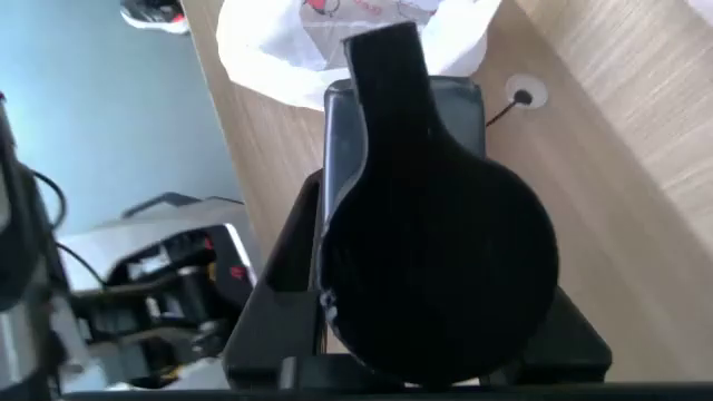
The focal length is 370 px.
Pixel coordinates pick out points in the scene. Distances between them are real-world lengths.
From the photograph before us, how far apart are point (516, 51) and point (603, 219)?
10.49 inches

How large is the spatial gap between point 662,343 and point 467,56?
15.20 inches

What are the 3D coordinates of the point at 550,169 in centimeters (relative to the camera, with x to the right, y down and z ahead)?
(24.4, -3.6, 45.3)

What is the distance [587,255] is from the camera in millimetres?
413

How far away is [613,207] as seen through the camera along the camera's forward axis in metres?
0.442

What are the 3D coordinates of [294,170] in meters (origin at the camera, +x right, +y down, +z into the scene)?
(-0.069, -0.032, 0.412)

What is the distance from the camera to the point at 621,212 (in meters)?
0.440

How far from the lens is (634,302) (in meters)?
0.398

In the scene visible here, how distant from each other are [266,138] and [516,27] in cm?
39.8

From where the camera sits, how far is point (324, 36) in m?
0.516

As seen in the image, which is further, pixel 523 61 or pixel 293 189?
pixel 523 61

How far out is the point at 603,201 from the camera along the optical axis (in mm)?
444

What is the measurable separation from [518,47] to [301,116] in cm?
33.8

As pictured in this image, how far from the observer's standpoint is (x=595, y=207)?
439mm

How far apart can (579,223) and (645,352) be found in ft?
0.481

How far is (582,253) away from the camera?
414mm

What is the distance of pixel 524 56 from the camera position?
525 millimetres

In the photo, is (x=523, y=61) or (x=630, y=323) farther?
(x=523, y=61)

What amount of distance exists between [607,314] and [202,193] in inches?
42.61

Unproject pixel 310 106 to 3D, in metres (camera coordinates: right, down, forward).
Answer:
(-0.055, -0.112, 0.439)
